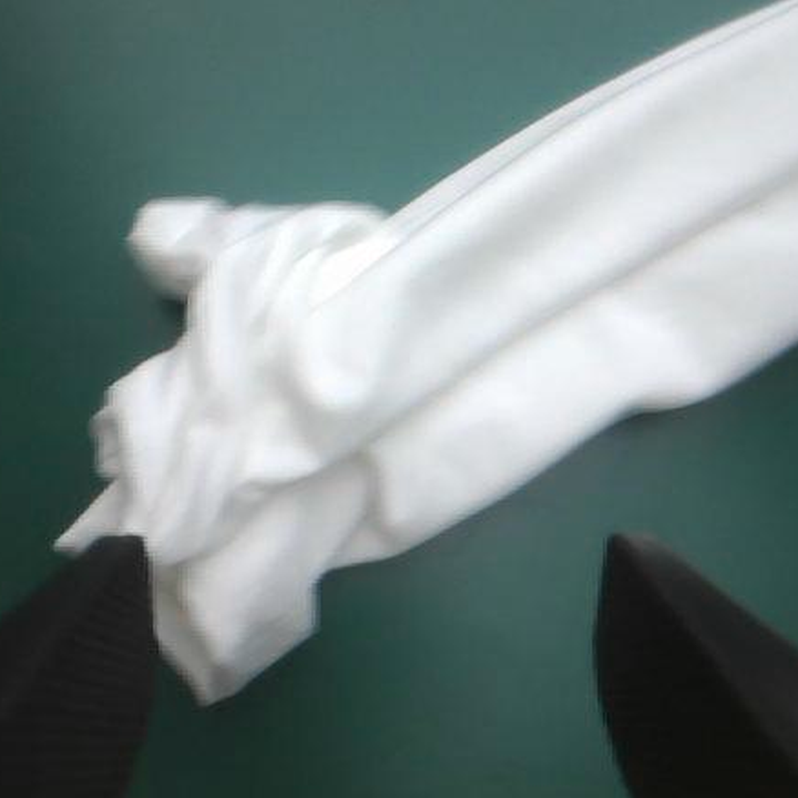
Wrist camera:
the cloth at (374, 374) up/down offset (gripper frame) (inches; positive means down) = 1.7
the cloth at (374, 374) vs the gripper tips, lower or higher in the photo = higher
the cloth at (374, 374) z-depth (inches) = 12.4
